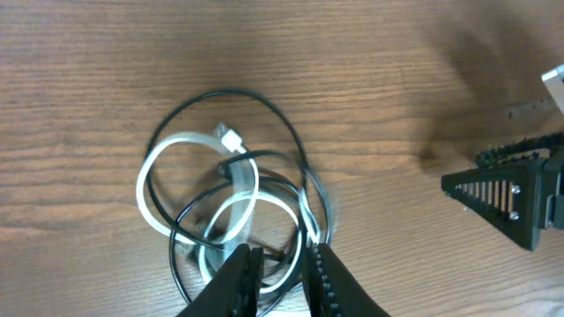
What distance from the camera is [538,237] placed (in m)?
0.194

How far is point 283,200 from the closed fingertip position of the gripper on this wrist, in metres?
0.172

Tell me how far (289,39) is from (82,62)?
188 mm

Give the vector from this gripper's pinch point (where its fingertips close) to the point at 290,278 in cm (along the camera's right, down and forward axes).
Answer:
(0.7, 7.5, 16.4)

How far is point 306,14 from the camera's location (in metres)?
0.294

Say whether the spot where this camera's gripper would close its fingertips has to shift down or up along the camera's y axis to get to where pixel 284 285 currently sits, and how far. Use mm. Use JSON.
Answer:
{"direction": "down", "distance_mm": 81}

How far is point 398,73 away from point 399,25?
5.6cm

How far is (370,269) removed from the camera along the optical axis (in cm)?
27.8

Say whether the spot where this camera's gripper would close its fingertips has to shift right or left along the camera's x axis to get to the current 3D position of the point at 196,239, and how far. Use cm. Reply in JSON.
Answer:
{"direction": "left", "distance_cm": 7.3}

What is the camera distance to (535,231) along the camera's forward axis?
0.627ft

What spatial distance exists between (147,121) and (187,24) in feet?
0.328

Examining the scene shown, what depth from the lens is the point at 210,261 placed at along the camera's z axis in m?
0.247

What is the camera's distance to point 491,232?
31.2 centimetres

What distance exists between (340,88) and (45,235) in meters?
0.288

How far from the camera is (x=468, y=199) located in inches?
9.34

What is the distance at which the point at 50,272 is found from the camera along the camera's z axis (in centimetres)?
22.2

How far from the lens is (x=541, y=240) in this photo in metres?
0.324

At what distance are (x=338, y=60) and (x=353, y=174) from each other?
0.391ft

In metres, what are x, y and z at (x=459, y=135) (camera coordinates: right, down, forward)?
(0.196, -0.026, 0.318)

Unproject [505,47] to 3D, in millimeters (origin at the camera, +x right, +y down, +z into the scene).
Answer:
(271, -136, 347)

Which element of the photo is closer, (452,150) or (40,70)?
(40,70)

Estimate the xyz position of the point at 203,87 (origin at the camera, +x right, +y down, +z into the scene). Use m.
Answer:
(-0.075, -0.066, 0.263)

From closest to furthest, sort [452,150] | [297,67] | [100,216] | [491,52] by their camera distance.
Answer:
1. [100,216]
2. [297,67]
3. [452,150]
4. [491,52]

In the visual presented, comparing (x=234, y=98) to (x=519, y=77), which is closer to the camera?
(x=234, y=98)

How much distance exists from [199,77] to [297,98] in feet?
0.309

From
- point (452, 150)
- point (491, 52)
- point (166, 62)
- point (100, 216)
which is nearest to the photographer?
point (100, 216)

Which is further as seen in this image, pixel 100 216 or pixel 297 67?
pixel 297 67
